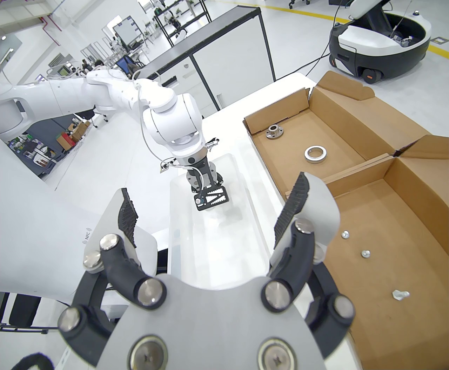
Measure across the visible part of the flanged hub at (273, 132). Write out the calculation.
Actual size ≈ 5.5 cm
Edge pixels: (266, 132), (283, 132)
Size in pixels = 283 - 266 = 17 px
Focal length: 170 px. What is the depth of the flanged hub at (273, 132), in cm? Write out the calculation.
Depth = focal length · actual size / size in pixels = 170 · 5.5 / 17 = 55.0 cm
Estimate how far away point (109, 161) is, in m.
2.734
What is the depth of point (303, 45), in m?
2.127
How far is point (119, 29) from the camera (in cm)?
395.4
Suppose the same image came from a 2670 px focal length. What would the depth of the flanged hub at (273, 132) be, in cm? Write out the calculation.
Depth = focal length · actual size / size in pixels = 2670 · 5.5 / 17 = 863.8 cm
